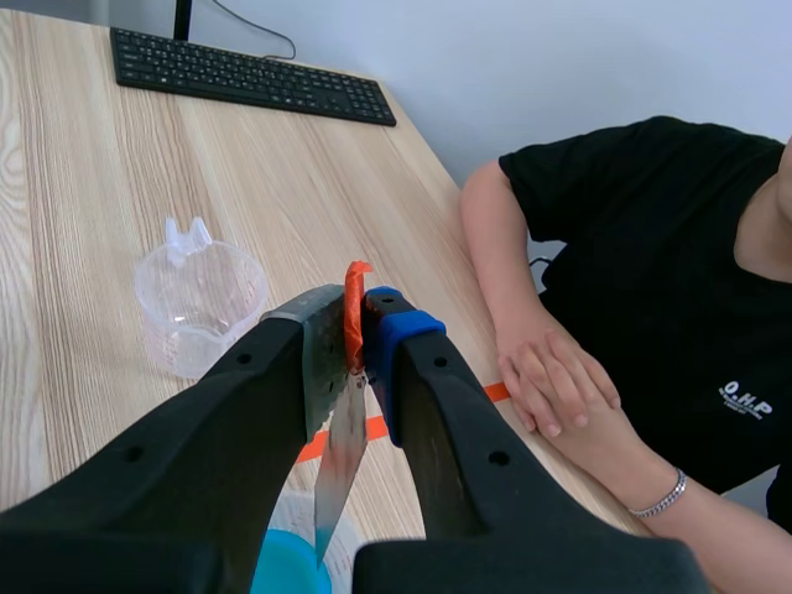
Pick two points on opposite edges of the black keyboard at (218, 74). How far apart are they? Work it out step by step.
Physical span ≈ 40.6 cm
Edge pixels: (113, 55), (387, 105)
Span in the image = √((387 - 113)² + (105 - 55)²) = 279 px
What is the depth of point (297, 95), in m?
0.736
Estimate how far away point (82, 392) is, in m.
0.358
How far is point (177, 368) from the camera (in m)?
0.378
